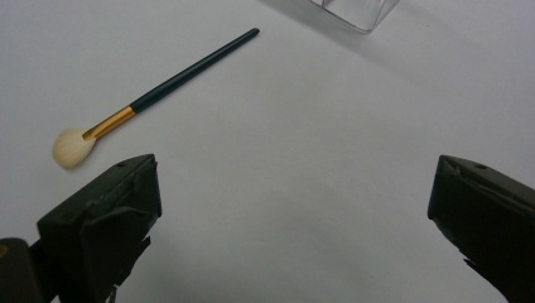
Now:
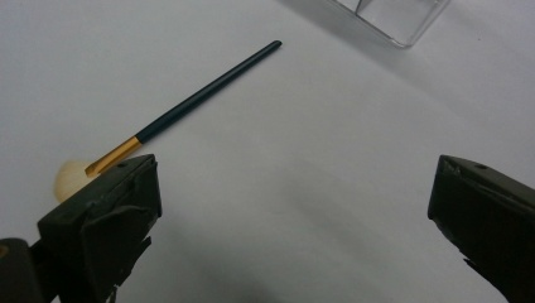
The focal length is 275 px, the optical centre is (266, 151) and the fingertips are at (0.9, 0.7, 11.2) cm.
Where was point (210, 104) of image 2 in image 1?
[197, 80]
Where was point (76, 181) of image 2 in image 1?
[74, 143]
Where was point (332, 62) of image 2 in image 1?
[303, 45]
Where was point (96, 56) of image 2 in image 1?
[96, 44]
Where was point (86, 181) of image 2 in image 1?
[83, 146]
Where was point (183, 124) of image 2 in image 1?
[174, 97]
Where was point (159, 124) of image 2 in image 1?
[152, 95]
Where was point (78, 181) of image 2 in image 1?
[76, 143]
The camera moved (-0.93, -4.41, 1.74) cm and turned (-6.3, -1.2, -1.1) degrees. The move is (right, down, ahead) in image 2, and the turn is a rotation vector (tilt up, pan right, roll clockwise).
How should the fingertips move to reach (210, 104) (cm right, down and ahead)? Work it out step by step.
Match in image 1: (197, 80)
Lens distortion: small
Without the rotation = (197, 80) rotated by (6.3, 1.2, 1.1) degrees = (202, 46)
Disparity in y = 46 − 104 = -58 px
Pixels from centre = 46 − 151 = -105 px
Depth = (focal length × move down − pixels from centre × move ahead) / disparity = (275 × (-4.41) − (-105) × 1.74) / (-58) = (-1212.75 − (-182.7)) / (-58) = -1030.05 / (-58) = 17.8 cm
Right of the camera = (x − centre x) × depth / focal length = (210 − 266) × 17.8 / 275 = -3.6 cm
Down from the camera = (y − centre y) × depth / focal length = (104 − 151) × 17.8 / 275 = -3.0 cm
From the fingertips = (right, down, depth) − fingertips = (-3.6, -3.0, 17.8) − (0.9, 0.7, 11.2) = (-4.5, -3.7, 6.6) cm
Would the fingertips close on that exact spot? no
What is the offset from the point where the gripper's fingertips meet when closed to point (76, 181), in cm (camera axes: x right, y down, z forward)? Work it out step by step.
Match in image 1: (74, 143)
Lens distortion: small
Without the rotation = (74, 143) rotated by (6.3, 1.2, 1.1) degrees = (81, 109)
Disparity in y = 109 − 181 = -72 px
Pixels from centre = 109 − 151 = -42 px
Depth = (focal length × move down − pixels from centre × move ahead) / disparity = (275 × (-4.41) − (-42) × 1.74) / (-72) = (-1212.75 − (-73.08)) / (-72) = -1139.67 / (-72) = 15.8 cm
Right of the camera ≈ -11.1 cm
Down from the camera ≈ 1.7 cm
From the fingertips = (right, down, depth) − fingertips = (-11.1, 1.7, 15.8) − (0.9, 0.7, 11.2) = (-12.0, 1.0, 4.6) cm
Would the fingertips close on that exact spot? no
